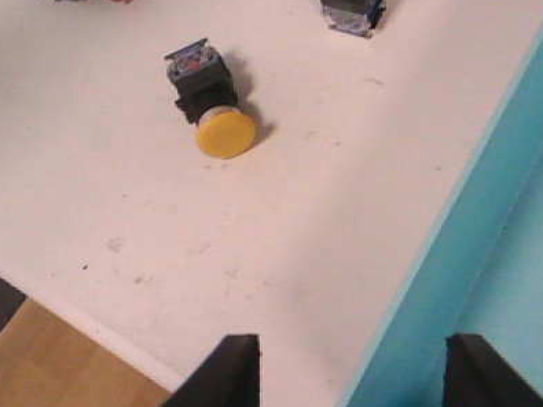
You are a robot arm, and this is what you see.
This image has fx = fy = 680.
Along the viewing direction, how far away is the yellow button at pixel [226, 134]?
About 42 centimetres
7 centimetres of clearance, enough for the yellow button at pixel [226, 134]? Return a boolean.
True
